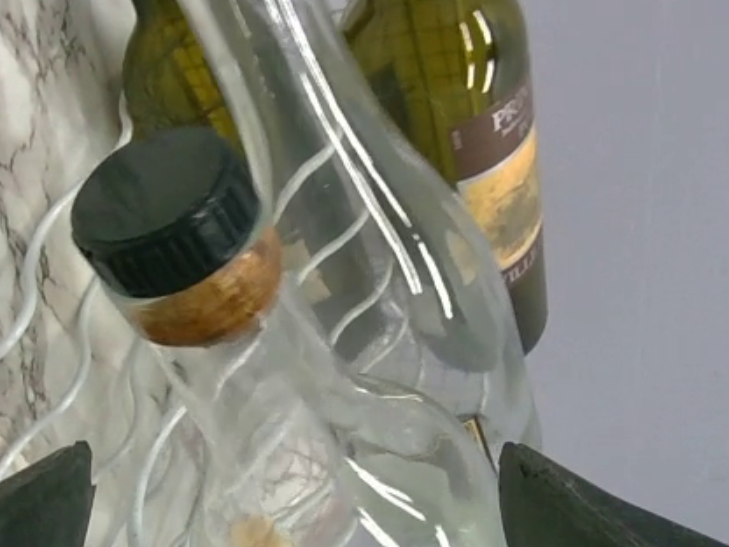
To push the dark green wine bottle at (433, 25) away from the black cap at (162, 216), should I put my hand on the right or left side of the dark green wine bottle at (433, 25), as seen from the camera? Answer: Left
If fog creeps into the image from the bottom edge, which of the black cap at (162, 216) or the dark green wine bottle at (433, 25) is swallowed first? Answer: The black cap
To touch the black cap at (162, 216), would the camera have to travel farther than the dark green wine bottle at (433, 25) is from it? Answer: No
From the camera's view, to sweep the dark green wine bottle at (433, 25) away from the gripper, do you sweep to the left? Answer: No
